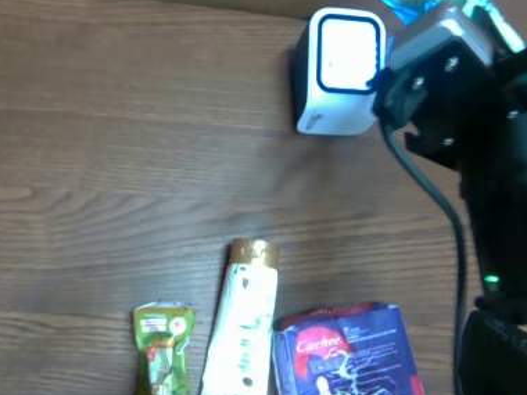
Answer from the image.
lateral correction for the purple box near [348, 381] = right
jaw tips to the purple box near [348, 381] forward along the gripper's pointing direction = 206 mm
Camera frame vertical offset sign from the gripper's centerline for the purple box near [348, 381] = down
